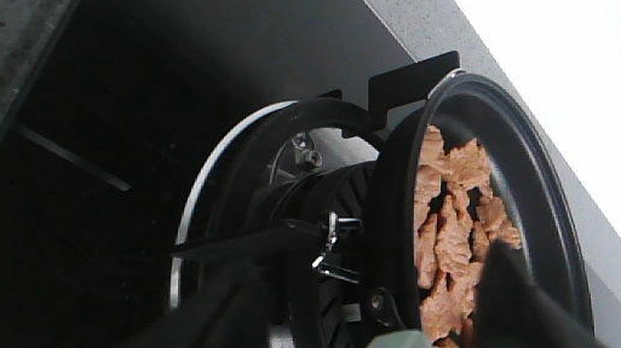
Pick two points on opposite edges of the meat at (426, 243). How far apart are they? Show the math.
Physical size ≈ 2.4 cm
Edge pixels: (425, 288), (427, 220)
Size in pixels = sqrt((427 - 425)^2 + (288 - 220)^2) = 68 px
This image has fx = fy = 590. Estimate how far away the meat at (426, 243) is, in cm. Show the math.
Distance from the camera = focal length * physical size / size in pixels = 590 * 2.4 / 68 = 20.8 cm
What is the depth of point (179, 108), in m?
0.22
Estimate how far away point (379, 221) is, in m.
0.18
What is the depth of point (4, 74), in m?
0.17
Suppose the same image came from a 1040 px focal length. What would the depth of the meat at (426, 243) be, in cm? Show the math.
Distance from the camera = focal length * physical size / size in pixels = 1040 * 2.4 / 68 = 36.7 cm
